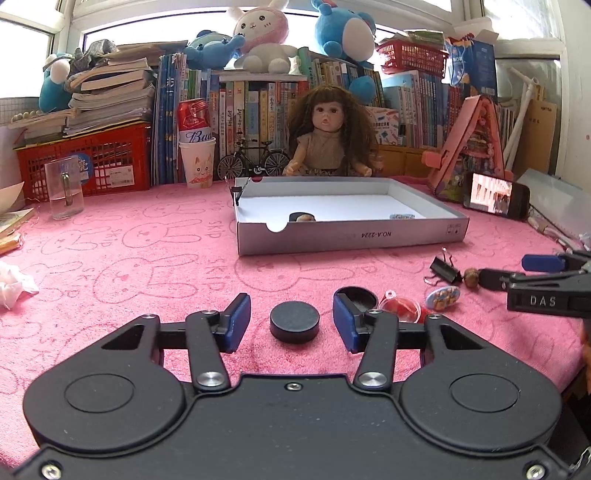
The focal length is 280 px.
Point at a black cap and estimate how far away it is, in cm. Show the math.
Location: (294, 320)
Opposite edges: (270, 321), (318, 323)
Apparent size = √((318 - 270)² + (323 - 321)²) = 48 px
Physical size ≈ 3.2 cm
Distance from the camera = focal length × physical size / apparent size = 280 × 3.2 / 48 = 18.7 cm
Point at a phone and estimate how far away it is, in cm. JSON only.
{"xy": [499, 197], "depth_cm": 46.1}
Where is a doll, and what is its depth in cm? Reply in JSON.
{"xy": [329, 127], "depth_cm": 53.5}
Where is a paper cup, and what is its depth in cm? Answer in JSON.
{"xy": [198, 156], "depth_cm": 50.9}
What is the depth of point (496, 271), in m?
0.197
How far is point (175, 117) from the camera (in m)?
0.521
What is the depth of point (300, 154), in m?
0.566
